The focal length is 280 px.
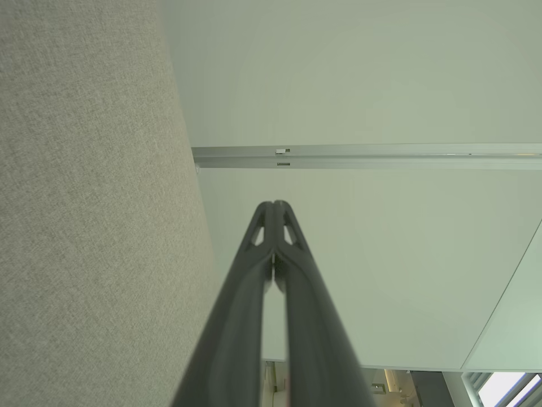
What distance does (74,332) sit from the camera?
182mm

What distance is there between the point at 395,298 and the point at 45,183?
0.912 metres

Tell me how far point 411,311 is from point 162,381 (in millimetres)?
810

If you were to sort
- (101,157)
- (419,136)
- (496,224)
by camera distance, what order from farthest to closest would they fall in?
(496,224)
(419,136)
(101,157)

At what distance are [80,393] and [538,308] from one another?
112.5 centimetres

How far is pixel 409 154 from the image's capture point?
617 mm

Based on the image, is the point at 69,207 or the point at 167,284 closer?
the point at 69,207

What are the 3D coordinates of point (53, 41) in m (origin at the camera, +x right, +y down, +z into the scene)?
(-0.135, -0.100, 0.159)

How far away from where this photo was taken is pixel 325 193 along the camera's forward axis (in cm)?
70.4

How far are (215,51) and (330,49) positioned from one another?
0.230 metres

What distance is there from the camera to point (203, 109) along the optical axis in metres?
0.639

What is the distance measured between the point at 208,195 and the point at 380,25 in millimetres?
550

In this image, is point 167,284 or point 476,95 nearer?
point 167,284

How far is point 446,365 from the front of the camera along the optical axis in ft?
3.266

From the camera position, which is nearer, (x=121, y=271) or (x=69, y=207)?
(x=69, y=207)

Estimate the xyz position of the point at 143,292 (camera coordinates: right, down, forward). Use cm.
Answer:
(-12.3, 8.6, 26.3)

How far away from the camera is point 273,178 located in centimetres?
70.5

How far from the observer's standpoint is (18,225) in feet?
0.468

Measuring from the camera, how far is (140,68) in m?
0.253

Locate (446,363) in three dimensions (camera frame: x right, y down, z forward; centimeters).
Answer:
(62.1, 56.7, 98.3)

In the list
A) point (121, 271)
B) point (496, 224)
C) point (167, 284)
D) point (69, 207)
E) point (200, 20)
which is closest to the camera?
point (69, 207)

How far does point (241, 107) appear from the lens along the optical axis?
0.617m

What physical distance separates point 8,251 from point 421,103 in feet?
2.119
